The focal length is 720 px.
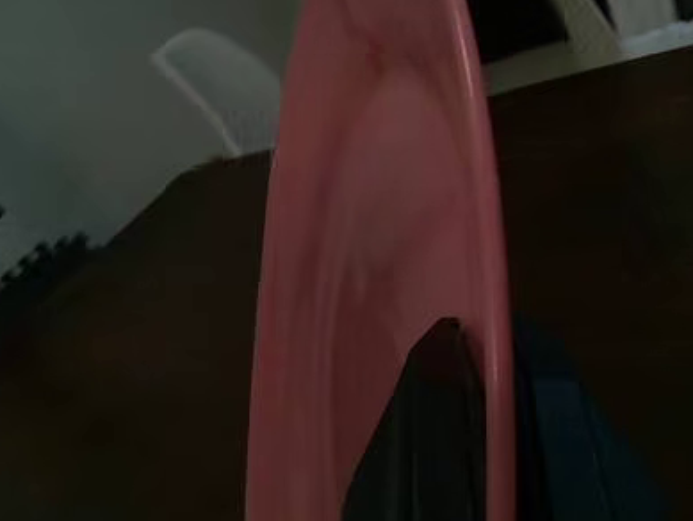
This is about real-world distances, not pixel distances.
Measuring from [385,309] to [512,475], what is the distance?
0.091m

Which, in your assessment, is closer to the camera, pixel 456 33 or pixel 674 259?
pixel 456 33

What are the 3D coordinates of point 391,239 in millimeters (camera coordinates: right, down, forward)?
(10, -4, 155)

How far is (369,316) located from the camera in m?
0.168

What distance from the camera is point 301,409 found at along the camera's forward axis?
0.660 feet

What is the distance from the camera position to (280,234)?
21.3 cm

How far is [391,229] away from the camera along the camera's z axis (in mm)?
155

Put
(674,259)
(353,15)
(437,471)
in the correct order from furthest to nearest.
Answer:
1. (674,259)
2. (353,15)
3. (437,471)

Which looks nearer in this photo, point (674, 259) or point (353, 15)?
point (353, 15)

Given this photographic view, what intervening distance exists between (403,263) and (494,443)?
0.268 feet

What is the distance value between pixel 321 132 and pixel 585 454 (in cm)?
13.4

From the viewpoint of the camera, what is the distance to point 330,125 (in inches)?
7.35

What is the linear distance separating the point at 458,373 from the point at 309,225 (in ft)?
0.407

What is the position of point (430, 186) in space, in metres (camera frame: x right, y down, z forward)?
(0.016, -0.014, 0.136)

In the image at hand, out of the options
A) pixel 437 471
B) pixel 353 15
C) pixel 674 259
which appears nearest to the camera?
pixel 437 471

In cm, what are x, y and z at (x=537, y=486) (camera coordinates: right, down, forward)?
(1.9, 2.2, 7.2)

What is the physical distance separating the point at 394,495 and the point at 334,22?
12.6 centimetres

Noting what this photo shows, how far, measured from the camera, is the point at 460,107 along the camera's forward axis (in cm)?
7.6

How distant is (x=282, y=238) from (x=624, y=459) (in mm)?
149

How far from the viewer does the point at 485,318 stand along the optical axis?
7.2 cm

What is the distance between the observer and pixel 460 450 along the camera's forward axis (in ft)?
0.240

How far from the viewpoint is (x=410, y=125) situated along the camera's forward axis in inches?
5.67
